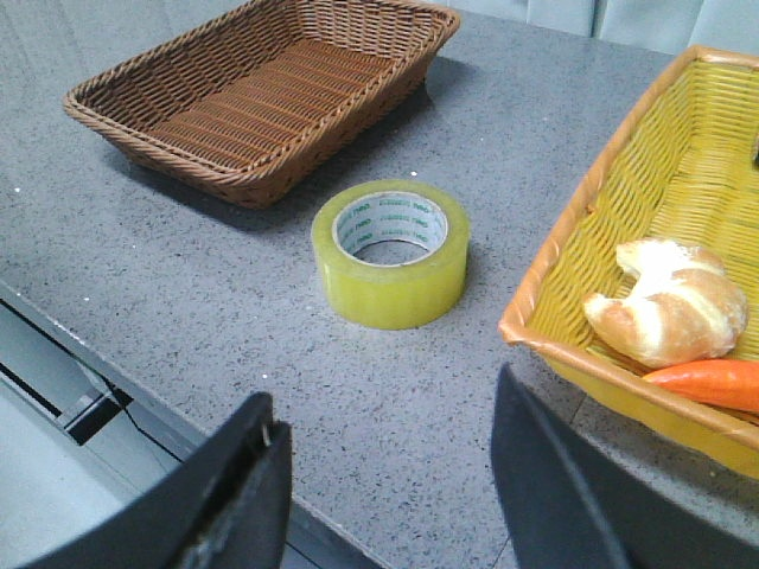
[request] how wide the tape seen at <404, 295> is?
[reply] 10.3 cm
